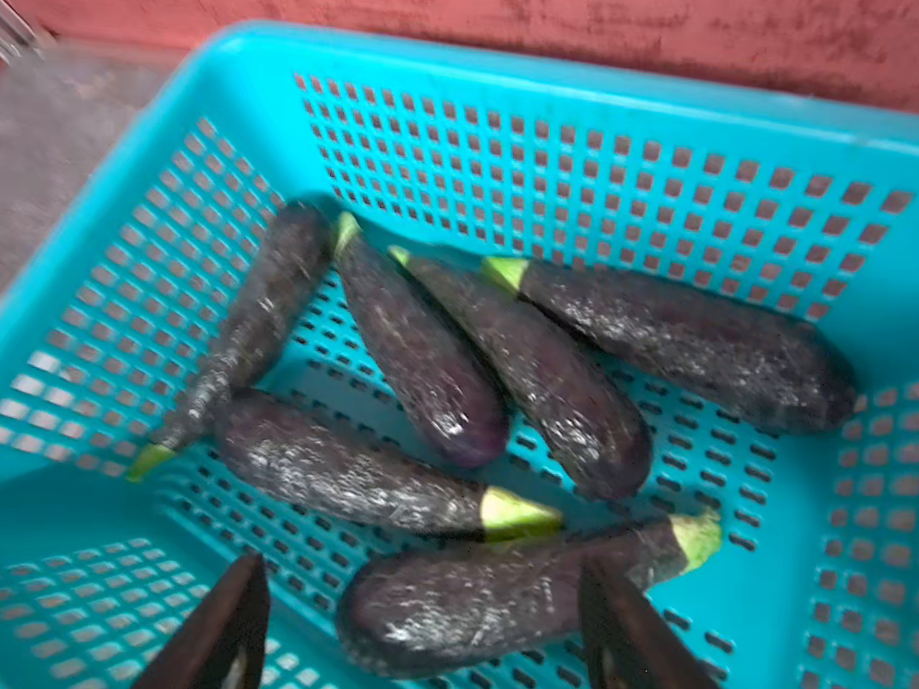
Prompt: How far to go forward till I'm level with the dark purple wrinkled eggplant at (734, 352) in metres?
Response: 0.103

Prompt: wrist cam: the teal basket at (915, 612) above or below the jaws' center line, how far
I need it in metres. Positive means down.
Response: +0.051

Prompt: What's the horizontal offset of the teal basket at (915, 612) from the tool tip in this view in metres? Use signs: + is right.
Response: +0.140

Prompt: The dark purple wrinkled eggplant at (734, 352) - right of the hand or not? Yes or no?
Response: Yes.

